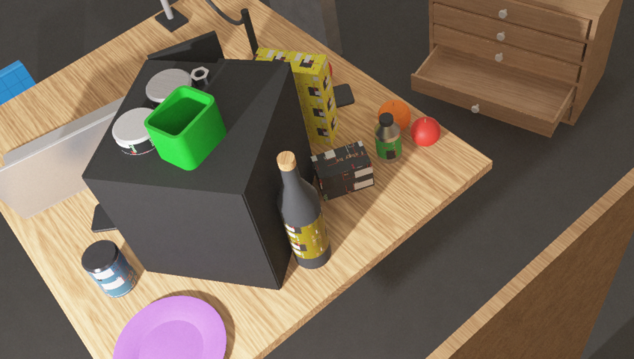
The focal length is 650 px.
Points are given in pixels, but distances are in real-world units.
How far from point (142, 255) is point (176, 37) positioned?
2.492ft

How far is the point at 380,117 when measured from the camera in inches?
53.53

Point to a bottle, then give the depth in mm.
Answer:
[388,139], 1369 mm

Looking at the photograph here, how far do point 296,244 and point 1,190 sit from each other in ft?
2.073

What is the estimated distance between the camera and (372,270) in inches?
83.08

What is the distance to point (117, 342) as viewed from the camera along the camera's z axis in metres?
1.243

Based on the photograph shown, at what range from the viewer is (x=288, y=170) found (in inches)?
42.80

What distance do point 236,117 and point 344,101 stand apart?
0.472 meters

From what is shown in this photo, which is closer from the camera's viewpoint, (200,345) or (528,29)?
(200,345)

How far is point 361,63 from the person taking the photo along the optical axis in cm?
272.0

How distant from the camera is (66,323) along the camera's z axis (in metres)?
2.156

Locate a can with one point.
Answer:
[109, 268]

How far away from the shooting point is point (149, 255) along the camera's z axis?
1286 millimetres

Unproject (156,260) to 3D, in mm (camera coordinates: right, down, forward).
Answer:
(-319, 161, 1298)

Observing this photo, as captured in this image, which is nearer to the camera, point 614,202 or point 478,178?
point 614,202

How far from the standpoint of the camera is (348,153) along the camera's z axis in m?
1.366

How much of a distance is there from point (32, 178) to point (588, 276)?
3.647 feet

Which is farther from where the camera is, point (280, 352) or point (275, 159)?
point (280, 352)

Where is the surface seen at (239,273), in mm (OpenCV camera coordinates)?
(-149, 181, 1258)
